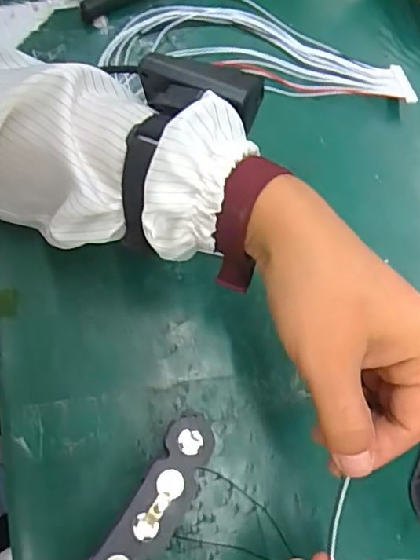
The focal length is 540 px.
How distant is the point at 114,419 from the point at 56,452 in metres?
0.04

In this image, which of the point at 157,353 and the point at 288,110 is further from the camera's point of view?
the point at 288,110

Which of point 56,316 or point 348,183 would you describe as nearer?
point 56,316

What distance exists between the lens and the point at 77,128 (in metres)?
0.29

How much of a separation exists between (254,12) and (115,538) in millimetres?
386

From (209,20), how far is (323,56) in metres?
0.10

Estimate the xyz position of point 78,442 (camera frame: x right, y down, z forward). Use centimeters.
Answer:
(-8.2, 10.1, 33.9)

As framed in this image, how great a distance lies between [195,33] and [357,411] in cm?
33.5

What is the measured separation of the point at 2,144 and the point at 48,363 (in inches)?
5.61

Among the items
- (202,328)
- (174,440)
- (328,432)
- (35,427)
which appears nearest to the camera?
(328,432)

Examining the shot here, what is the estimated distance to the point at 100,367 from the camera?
0.35 meters

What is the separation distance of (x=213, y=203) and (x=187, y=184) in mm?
16

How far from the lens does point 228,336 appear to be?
0.37 m

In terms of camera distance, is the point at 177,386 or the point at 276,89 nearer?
the point at 177,386

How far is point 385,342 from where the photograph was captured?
243 millimetres

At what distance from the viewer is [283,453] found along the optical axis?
35.2 cm

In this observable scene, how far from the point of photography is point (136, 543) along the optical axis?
261 millimetres

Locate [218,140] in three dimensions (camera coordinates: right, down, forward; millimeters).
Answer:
(4, -72, 272)

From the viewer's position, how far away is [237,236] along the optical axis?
0.28 meters

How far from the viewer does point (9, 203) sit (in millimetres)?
326

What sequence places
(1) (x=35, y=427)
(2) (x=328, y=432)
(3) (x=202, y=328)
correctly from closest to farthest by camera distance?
(2) (x=328, y=432) < (1) (x=35, y=427) < (3) (x=202, y=328)

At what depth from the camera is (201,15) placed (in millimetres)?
430

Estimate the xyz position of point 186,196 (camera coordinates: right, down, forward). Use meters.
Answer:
(-0.012, -0.042, 0.271)
